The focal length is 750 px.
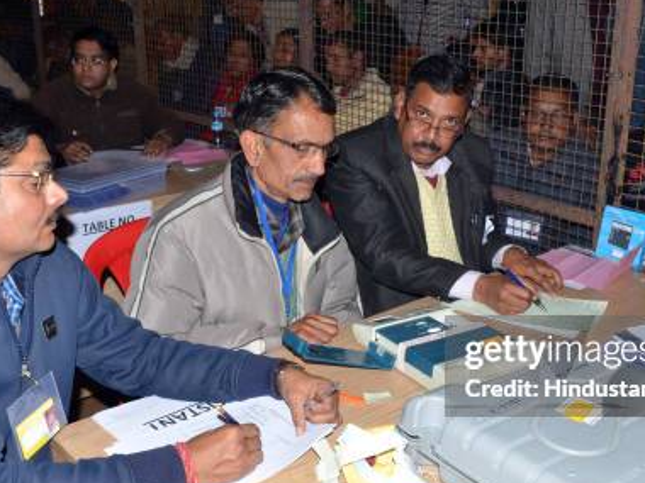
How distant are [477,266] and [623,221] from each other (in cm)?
52

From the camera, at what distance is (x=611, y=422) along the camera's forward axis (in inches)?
49.3

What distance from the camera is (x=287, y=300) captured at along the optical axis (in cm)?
214

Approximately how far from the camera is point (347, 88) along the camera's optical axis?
370cm

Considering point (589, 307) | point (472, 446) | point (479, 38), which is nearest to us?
point (472, 446)

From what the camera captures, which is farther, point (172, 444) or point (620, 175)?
point (620, 175)

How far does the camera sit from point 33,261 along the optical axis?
156 cm

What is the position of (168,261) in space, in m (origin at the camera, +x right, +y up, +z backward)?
(-0.40, -0.05, -1.96)

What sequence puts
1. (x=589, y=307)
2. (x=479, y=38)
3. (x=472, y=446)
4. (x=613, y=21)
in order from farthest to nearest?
(x=479, y=38) → (x=613, y=21) → (x=589, y=307) → (x=472, y=446)

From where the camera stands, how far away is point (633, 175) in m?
2.57

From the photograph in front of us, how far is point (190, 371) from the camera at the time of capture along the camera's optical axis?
5.52 feet

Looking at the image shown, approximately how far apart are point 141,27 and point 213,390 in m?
3.75

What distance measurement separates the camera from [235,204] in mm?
2009

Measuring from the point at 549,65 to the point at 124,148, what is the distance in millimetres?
2731

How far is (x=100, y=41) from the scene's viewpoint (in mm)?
4449

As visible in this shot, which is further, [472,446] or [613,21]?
[613,21]

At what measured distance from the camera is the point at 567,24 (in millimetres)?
2854

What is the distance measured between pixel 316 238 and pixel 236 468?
922 mm

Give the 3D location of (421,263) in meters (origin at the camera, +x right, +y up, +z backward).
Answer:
(0.31, -0.07, -2.30)

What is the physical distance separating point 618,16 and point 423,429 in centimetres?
174

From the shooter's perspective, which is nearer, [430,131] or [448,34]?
[430,131]

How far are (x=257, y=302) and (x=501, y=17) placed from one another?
5.43 feet

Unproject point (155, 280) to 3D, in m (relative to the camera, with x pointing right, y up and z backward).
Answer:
(-0.43, -0.10, -1.96)
